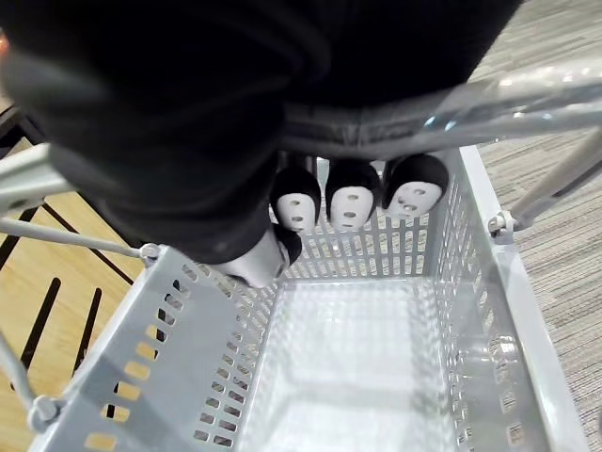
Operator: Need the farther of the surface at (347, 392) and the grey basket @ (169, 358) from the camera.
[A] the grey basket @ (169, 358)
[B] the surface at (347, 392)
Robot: B
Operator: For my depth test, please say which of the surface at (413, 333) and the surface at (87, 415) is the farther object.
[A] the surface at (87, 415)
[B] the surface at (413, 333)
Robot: B
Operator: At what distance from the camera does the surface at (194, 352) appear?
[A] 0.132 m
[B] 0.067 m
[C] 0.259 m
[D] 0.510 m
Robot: C
